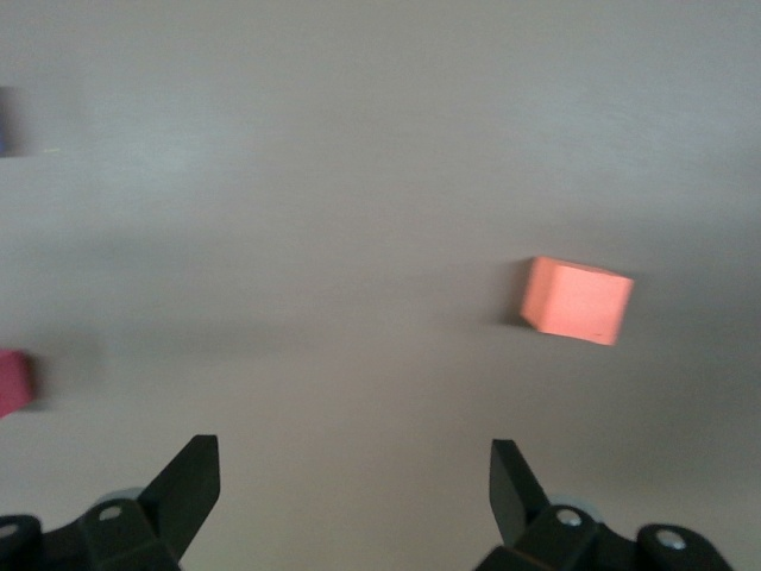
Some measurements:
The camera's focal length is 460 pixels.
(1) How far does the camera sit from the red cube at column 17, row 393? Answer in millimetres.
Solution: 464 mm
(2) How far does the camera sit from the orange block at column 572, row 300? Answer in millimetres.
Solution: 385 mm
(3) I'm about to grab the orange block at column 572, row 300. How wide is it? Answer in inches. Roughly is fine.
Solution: 3 in
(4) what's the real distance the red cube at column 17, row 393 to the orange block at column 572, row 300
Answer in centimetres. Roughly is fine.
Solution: 55 cm
